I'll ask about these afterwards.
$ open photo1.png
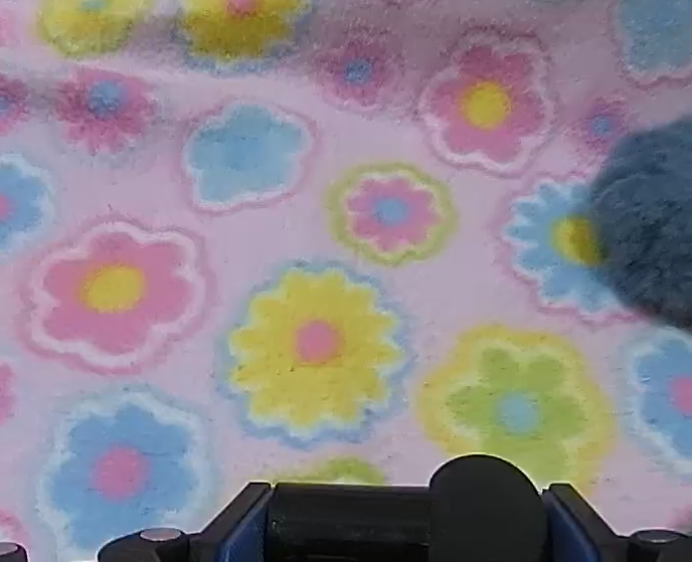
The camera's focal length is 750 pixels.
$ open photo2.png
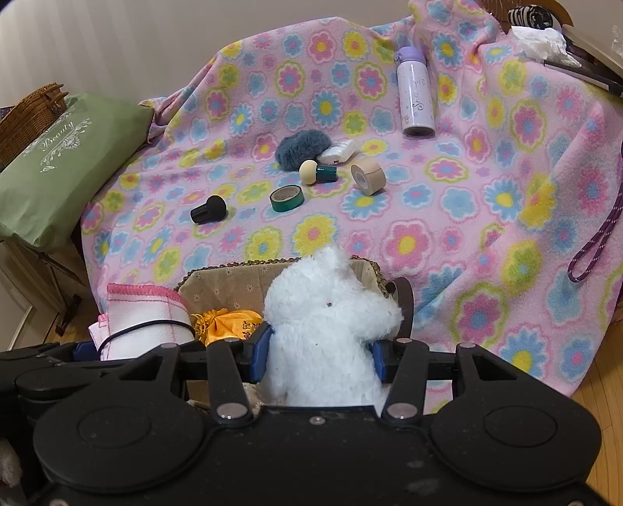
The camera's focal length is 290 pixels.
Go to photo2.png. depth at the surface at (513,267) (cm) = 24.4
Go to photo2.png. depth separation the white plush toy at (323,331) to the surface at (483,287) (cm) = 15.0
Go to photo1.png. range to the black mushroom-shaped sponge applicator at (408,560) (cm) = 13.0
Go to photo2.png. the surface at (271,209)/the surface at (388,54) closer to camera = surface at (271,209)
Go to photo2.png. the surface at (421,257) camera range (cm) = 29.6
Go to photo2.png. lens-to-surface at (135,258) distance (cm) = 42.3
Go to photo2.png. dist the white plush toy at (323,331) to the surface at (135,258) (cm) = 44.4
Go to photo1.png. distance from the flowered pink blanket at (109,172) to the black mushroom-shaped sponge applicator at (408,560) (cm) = 20.0
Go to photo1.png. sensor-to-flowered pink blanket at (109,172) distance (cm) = 27.5
